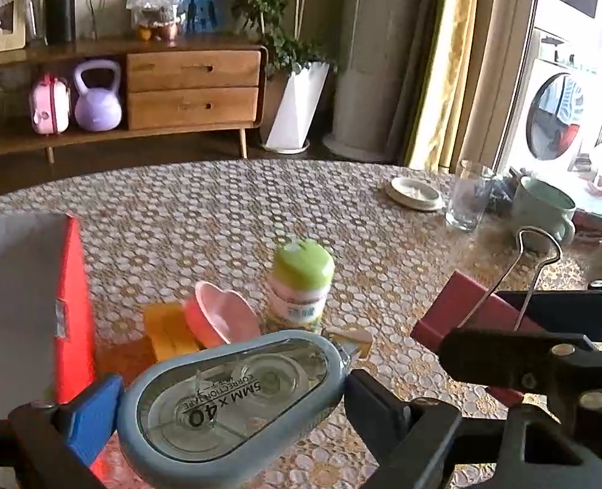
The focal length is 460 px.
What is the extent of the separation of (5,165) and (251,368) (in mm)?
1885

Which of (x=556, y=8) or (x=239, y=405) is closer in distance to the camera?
(x=239, y=405)

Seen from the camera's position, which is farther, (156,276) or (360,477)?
(156,276)

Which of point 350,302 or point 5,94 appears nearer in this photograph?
point 350,302

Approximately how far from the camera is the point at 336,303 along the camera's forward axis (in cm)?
41.7

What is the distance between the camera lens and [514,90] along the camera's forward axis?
167.5cm

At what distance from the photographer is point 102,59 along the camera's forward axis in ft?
4.656

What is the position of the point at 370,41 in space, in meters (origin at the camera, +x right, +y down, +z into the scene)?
(0.306, -0.829, 1.732)

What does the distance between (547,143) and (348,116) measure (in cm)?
104.6

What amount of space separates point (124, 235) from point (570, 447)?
454 mm

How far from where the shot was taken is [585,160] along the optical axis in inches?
91.95

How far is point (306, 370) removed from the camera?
15.4cm

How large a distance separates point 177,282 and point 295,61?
1.453 m

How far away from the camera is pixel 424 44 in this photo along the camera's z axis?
163.9cm

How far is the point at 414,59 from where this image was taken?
1.684 meters

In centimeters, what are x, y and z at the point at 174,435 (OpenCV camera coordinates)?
(-3.8, 5.9, 12.8)

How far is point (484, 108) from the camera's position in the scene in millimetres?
1754

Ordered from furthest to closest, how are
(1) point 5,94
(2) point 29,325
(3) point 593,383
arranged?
1. (1) point 5,94
2. (2) point 29,325
3. (3) point 593,383

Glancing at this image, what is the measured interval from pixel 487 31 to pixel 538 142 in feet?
2.200

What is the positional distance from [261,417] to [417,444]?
68mm

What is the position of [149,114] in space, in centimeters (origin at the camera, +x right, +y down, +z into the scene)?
(-54.1, -48.2, 156.1)

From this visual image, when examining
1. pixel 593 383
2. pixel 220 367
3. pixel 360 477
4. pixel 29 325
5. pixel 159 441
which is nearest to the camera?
pixel 593 383

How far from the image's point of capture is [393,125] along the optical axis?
186.1cm
